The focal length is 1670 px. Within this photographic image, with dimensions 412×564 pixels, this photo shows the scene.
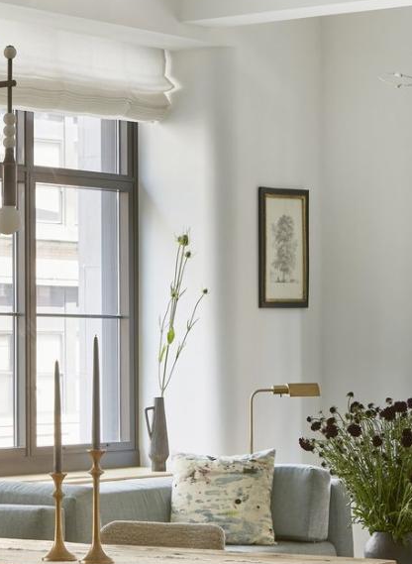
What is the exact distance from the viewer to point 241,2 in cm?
837

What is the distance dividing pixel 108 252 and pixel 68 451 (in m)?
1.12

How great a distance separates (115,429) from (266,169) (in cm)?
159

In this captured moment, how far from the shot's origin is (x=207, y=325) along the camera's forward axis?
8.66m

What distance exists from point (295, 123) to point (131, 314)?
138 centimetres

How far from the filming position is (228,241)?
8.69 metres

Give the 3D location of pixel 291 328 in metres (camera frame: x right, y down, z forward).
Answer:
(0.46, 0.25, 9.01)

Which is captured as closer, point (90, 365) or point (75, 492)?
point (75, 492)

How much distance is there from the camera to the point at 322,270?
9.23 metres

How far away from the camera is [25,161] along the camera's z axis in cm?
838

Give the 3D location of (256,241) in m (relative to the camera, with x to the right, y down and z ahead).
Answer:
(0.26, -0.21, 8.82)

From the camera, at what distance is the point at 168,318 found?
879 cm

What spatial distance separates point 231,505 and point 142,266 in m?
1.98

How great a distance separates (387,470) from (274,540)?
164cm

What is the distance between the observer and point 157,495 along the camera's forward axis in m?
7.26

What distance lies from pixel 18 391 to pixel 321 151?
2245 millimetres

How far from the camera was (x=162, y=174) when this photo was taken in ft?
29.0

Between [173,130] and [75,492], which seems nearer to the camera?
[75,492]

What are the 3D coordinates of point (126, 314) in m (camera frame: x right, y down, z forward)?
(-0.42, 0.17, 8.87)

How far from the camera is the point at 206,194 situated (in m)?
8.71

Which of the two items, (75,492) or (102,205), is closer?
(75,492)
